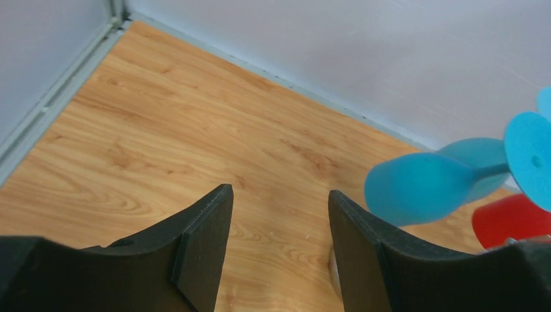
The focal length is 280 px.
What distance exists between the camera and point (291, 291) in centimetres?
42.4

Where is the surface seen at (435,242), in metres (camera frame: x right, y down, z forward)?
(0.317, 0.171, 0.571)

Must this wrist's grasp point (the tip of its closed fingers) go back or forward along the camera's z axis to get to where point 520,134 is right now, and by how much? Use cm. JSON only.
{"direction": "forward", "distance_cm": 5.3}

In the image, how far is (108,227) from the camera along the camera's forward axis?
371 mm

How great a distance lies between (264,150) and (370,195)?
0.239m

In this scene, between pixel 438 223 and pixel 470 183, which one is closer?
pixel 470 183

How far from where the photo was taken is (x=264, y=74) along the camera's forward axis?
0.596m

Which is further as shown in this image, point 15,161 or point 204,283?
point 15,161

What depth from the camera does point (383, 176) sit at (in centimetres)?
31.1

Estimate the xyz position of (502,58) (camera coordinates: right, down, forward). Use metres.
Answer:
(0.387, -0.175, 0.482)

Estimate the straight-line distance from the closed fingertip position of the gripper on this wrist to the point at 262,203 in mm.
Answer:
324

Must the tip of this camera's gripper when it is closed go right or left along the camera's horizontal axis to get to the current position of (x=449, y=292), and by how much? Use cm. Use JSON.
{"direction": "right", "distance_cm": 3.0}

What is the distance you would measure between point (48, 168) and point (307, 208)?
387 mm

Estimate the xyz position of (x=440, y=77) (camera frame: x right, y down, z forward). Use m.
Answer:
(0.310, -0.157, 0.538)

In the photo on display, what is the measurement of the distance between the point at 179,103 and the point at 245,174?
17.0cm

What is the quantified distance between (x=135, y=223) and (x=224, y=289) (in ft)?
0.506

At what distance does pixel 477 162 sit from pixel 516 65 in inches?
14.30

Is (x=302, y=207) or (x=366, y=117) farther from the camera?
(x=366, y=117)

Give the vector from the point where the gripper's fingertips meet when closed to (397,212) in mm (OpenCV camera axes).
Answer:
(124, 38, 145)

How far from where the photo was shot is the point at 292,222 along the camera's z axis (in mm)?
473

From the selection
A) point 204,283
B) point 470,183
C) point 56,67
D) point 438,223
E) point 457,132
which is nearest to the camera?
point 204,283

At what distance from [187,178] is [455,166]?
0.357 meters

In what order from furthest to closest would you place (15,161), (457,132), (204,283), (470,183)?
(457,132), (15,161), (470,183), (204,283)

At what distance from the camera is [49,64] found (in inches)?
17.00

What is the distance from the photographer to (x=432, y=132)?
0.669 metres

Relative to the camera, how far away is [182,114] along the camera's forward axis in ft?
1.580

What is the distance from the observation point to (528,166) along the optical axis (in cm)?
19.7
